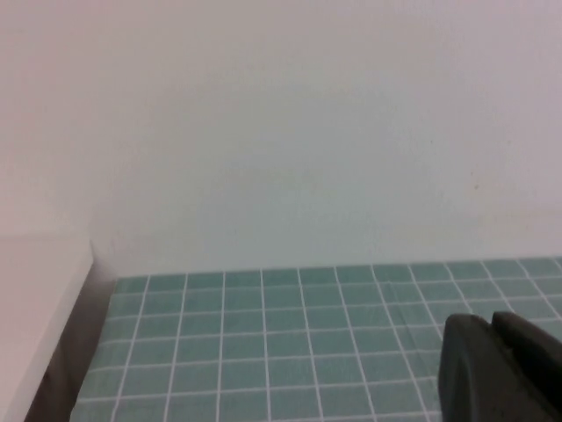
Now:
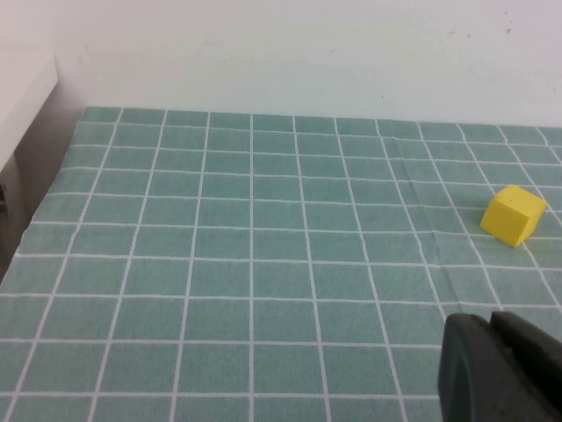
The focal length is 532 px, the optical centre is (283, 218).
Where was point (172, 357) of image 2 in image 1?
out of view
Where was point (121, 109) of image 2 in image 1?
[148, 277]
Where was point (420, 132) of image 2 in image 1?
[411, 274]
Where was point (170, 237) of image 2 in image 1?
[197, 404]
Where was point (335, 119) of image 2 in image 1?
[335, 267]
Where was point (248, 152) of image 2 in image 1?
[260, 309]
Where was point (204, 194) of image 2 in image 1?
[224, 357]
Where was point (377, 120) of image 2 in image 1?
[372, 266]
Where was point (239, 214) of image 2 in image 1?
[256, 375]
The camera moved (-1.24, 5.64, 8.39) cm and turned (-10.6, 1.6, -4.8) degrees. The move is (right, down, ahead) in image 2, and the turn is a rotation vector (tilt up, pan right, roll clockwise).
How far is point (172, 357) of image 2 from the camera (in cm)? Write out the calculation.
In image 1: out of view, so can't triangulate
Estimated depth ≈ 35.6 cm
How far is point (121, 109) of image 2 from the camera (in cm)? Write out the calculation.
In image 1: (148, 277)
Lens distortion: small
With the camera's turn undone = (148, 277) rotated by (10.6, -1.6, 4.8) degrees = (132, 166)
Shift in y = 166 - 109 = 57 px
Pixels from centre = 166 - 218 = -52 px
Depth = (focal length * move down - pixels from centre * move ahead) / shift = (532 * 5.64 - (-52) * 8.39) / 57 = (3000.48 - (-436.28)) / 57 = 3436.76 / 57 = 60.3 cm
